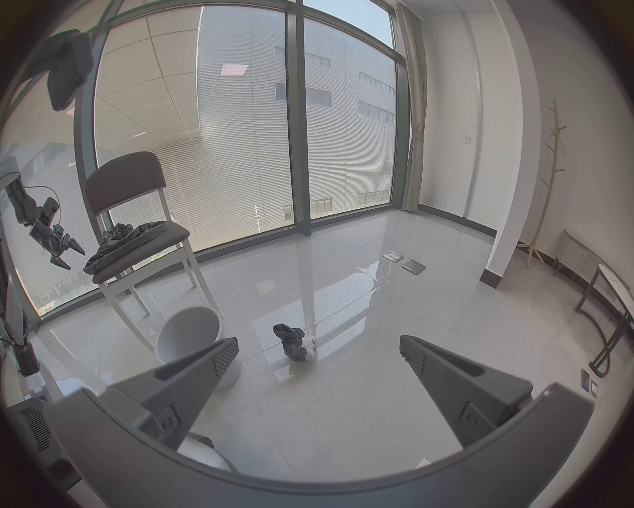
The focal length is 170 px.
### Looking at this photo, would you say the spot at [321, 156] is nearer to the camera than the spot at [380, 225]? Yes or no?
Yes

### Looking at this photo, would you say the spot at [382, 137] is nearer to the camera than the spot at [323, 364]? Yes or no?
No

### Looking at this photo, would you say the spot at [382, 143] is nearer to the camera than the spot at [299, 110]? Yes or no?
No

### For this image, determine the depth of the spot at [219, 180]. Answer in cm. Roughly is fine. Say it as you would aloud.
One hundred six centimetres

